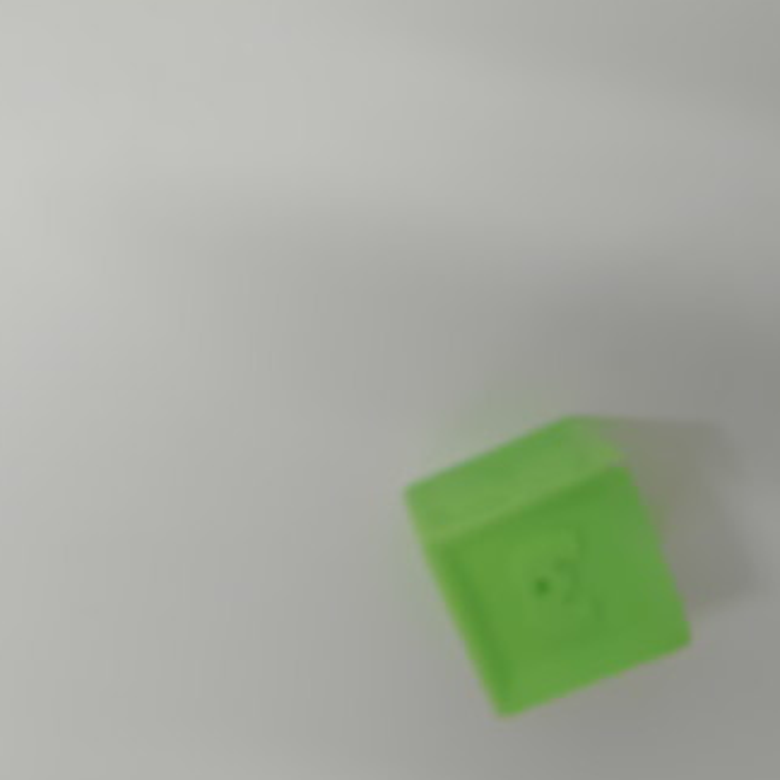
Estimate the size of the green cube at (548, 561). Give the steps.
Real span ≈ 6.7 cm
Edges: (500, 449), (598, 677)
Span in pixels = √((598 - 500)² + (677 - 449)²) = 248 px
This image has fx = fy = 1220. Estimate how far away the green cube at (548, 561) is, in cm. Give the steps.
Distance = focal length · real span / span in pixels = 1220 · 6.7 / 248 = 33.0 cm
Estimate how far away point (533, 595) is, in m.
0.309
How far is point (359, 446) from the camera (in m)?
0.346
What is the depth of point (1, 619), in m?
0.361
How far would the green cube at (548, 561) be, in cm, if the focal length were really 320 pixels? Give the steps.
Distance = focal length · real span / span in pixels = 320 · 6.7 / 248 = 8.6 cm
